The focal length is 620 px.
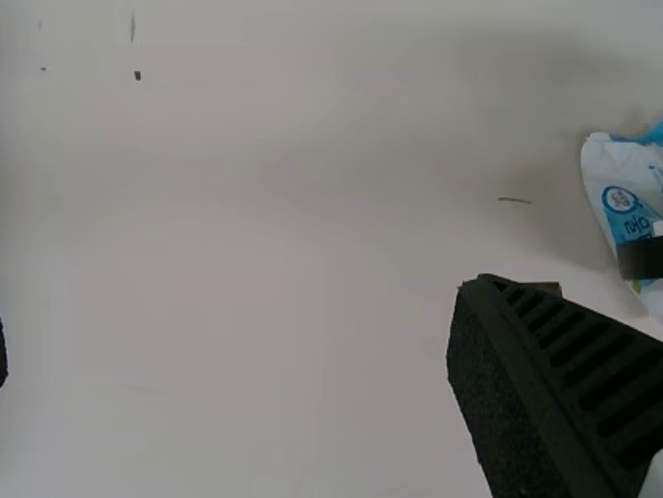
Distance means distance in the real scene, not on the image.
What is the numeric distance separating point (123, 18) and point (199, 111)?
0.272ft

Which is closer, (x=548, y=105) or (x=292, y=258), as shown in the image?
(x=292, y=258)

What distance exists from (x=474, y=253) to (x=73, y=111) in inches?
10.40

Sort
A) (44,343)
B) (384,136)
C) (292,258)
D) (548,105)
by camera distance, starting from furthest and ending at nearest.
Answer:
(548,105) > (384,136) > (292,258) > (44,343)

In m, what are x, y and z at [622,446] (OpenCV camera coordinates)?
(0.035, 0.024, 0.077)

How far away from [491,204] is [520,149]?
0.049m

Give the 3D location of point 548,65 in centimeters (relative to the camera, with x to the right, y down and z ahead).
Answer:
(15.6, -13.2, 45.8)

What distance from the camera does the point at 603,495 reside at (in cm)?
7.2

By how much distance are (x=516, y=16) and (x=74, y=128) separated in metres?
0.325

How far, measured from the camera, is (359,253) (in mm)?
379

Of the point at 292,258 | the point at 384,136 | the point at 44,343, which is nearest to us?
the point at 44,343

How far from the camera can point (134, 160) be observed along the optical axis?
36.1cm

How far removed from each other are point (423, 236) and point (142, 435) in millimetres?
204

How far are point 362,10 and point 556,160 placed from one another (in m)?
0.169

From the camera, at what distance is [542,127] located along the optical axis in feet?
1.444

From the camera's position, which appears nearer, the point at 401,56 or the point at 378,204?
the point at 378,204

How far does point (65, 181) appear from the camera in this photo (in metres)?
0.348

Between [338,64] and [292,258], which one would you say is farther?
[338,64]

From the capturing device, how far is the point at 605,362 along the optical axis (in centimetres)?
9.2

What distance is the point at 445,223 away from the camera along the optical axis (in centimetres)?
40.0

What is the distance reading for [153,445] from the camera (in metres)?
0.320

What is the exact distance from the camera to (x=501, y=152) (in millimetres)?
426

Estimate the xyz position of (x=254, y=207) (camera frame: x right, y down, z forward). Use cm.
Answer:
(-4.7, -2.5, 37.1)
